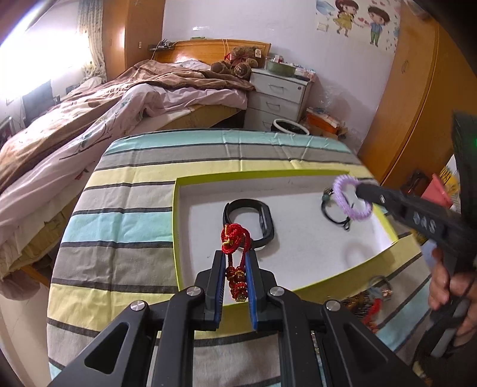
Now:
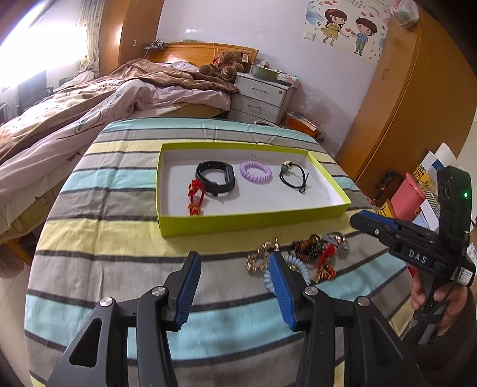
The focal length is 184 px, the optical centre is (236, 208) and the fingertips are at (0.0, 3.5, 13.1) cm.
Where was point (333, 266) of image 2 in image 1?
[375, 320]
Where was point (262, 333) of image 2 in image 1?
out of view
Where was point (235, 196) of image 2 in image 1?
[275, 248]
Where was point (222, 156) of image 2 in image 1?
[252, 187]
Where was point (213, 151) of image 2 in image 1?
[242, 182]
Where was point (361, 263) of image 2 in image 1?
[399, 308]
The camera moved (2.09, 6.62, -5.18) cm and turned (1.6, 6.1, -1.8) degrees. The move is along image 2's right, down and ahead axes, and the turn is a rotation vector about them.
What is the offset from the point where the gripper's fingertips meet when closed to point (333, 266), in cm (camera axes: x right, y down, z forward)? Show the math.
In image 1: (375, 320)
Lens distortion: too large to triangulate
Depth ~ 20.4 cm
Right of the camera ~ 12.4 cm
Down from the camera ~ 7.4 cm
From the fingertips = (right, down, depth) - fingertips = (12.4, 7.4, 20.4) - (0.0, 3.5, 13.1) = (12.4, 3.9, 7.3) cm
Would the fingertips close on that exact spot? no
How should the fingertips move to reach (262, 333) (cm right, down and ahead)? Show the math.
In image 1: out of view, so can't triangulate
Depth ~ 13.7 cm
Right of the camera ~ 2.4 cm
Down from the camera ~ 11.4 cm
From the fingertips = (right, down, depth) - fingertips = (2.4, 11.4, 13.7) - (0.0, 3.5, 13.1) = (2.4, 7.9, 0.6) cm
Would the fingertips close on that exact spot? no
